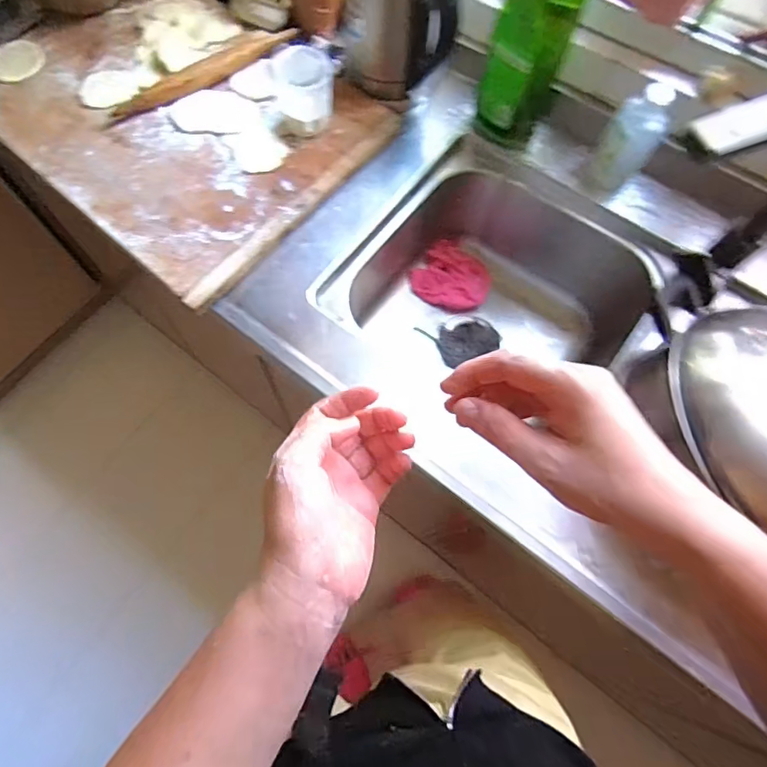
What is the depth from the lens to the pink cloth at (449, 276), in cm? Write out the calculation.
Edge pixels: (422, 257), (482, 305)
Physical size across the view ≈ 13.7 cm
Apparent size = sqrt((482 - 422)^2 + (305 - 257)^2) = 77 px
Focal length ≈ 500 px
Depth = focal length * physical size / apparent size = 500 * 13.7 / 77 = 89.0 cm
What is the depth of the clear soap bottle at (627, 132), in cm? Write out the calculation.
Edge pixels: (673, 86), (589, 191)
Physical size across the view ≈ 18.5 cm
Apparent size = sqrt((673 - 589)^2 + (191 - 86)^2) = 134 px
Depth = focal length * physical size / apparent size = 500 * 18.5 / 134 = 69.0 cm
